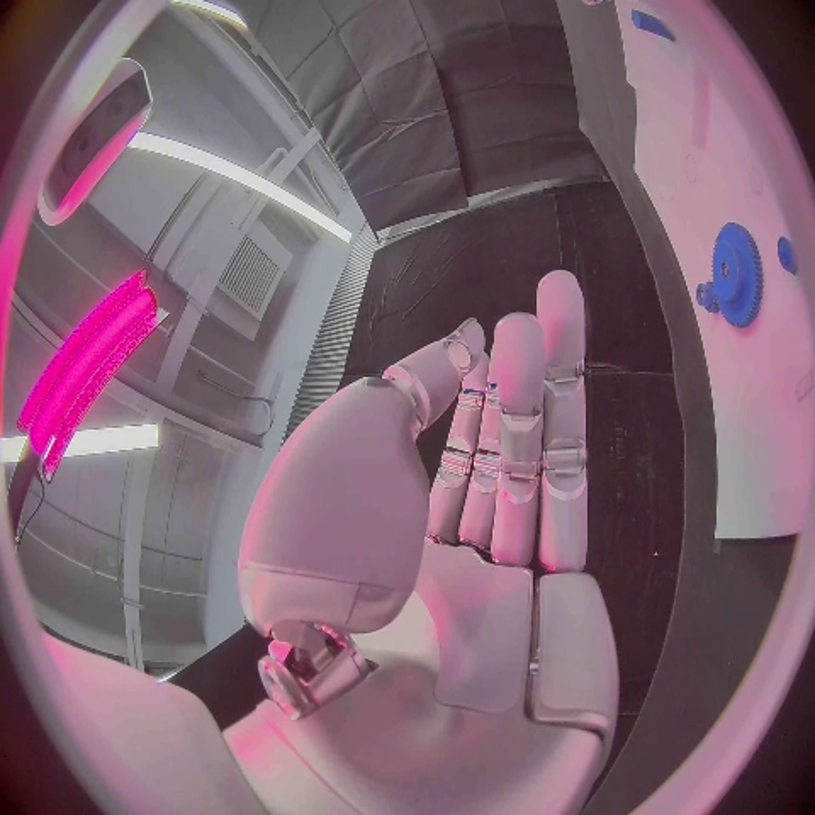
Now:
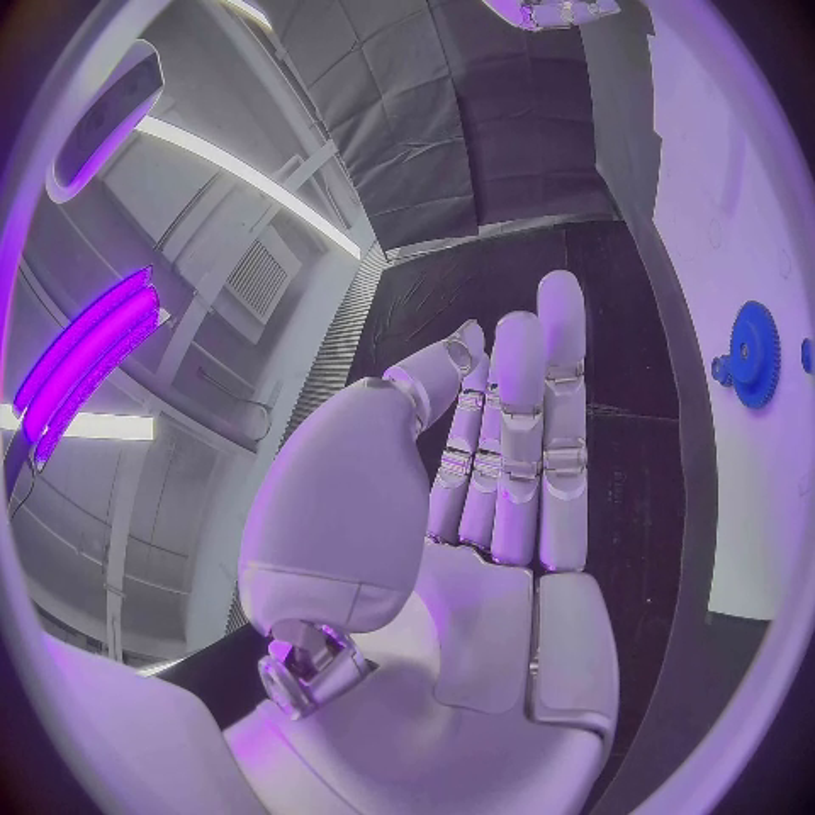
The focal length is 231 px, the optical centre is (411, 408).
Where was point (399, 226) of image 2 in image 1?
[388, 205]
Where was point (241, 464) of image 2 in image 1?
[248, 460]
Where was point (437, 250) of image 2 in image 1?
[427, 225]
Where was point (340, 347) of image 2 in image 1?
[337, 332]
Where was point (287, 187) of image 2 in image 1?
[273, 180]
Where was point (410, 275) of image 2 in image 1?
[402, 253]
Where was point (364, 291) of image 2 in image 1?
[357, 274]
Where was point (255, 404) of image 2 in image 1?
[257, 400]
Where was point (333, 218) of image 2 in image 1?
[321, 205]
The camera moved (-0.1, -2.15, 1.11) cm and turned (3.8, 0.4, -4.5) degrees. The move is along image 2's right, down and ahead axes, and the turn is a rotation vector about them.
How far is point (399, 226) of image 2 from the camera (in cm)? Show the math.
Match in image 1: (388, 205)
Lens distortion: too large to triangulate
Depth ≈ 117.7 cm
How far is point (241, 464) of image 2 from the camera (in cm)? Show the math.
Match in image 1: (248, 460)
Lens distortion: too large to triangulate
Depth ≈ 150.9 cm
